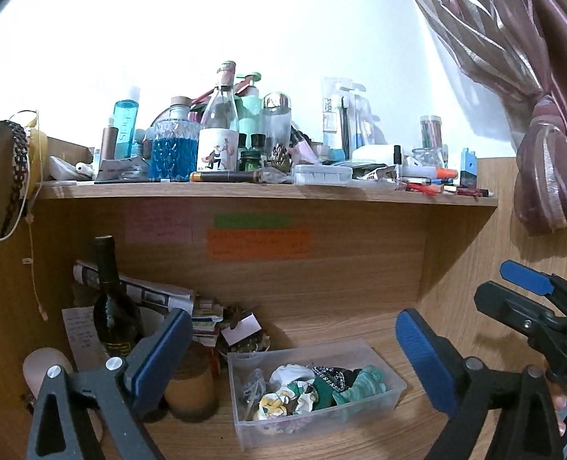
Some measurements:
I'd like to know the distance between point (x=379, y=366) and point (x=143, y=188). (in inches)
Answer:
roughly 17.0 inches
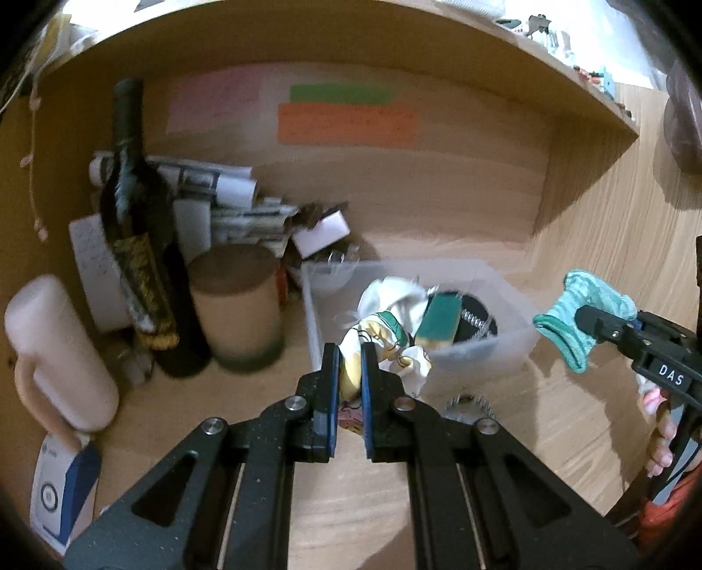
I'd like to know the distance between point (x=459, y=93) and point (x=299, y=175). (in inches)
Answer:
roughly 11.4 inches
